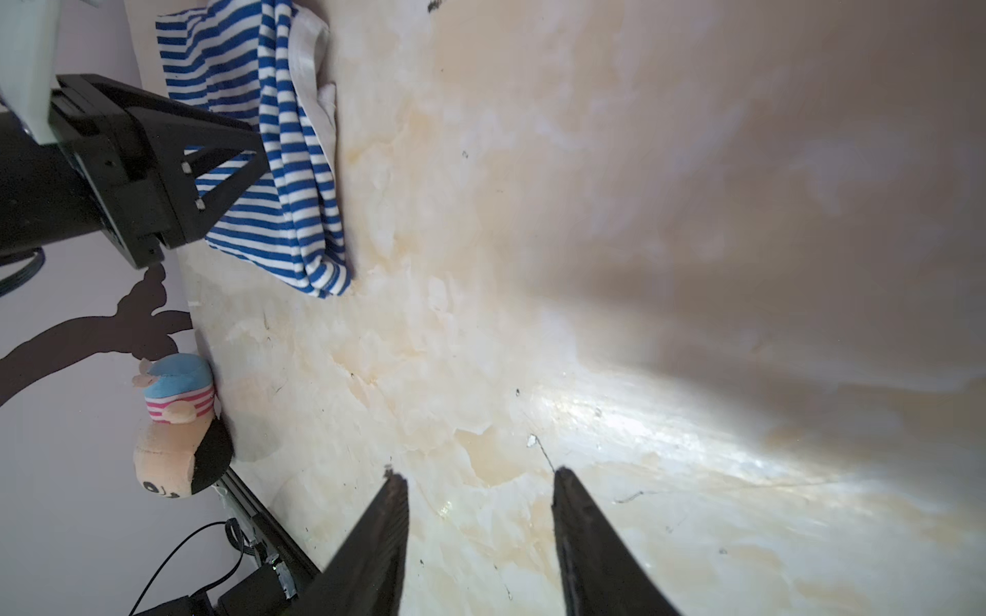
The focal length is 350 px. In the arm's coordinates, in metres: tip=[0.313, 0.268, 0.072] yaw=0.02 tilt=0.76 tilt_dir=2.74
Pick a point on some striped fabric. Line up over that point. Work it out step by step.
Striped fabric: pixel (221, 43)
Spot straight below the gripper: (570, 406)
Gap right in the picture ≈ -0.256 m
Gap up in the picture ≈ 0.185 m
Picture right, in the arm's axes = (cos(yaw), sin(yaw)) = (cos(0.02), sin(0.02)) = (1.000, 0.020)
Picture up, in the arm's axes = (-sin(yaw), cos(yaw)) = (-0.020, 1.000)
Move = gap right × picture right + gap up × picture up = -0.256 × (1.000, 0.020) + 0.185 × (-0.020, 1.000) = (-0.260, 0.180) m
New position = tip + move = (0.313, 0.268) + (-0.260, 0.180) = (0.053, 0.448) m
Distance to move = √((-0.260)² + 0.180²) = 0.316 m
Lined up before the move (within 0.02 m)? 0.316 ≥ 0.02, so no
